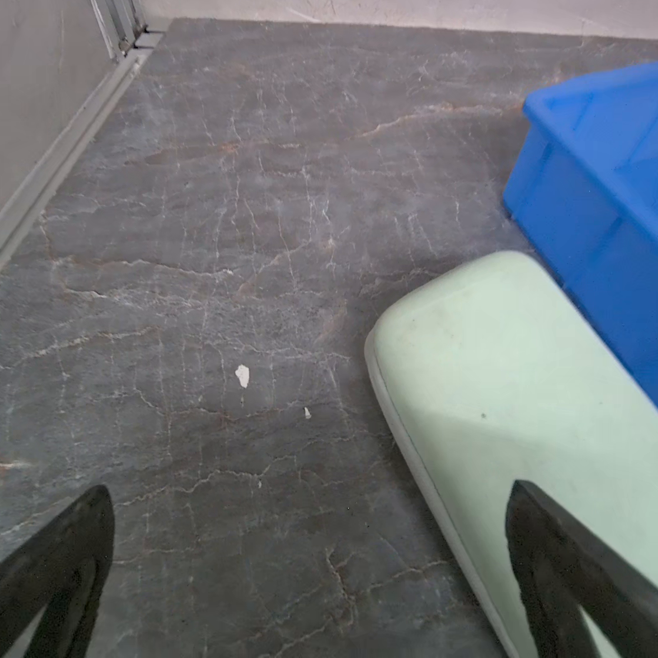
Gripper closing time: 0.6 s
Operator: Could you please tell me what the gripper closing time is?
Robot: The gripper closing time is 0.6 s.
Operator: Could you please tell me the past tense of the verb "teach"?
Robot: Taught
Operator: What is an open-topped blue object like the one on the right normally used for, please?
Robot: Holding or storing things
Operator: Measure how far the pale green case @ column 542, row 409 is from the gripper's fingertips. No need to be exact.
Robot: 8 cm
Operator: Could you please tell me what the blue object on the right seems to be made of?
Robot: Plastic
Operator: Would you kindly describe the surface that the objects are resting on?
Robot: A dark grey, stone-patterned surface
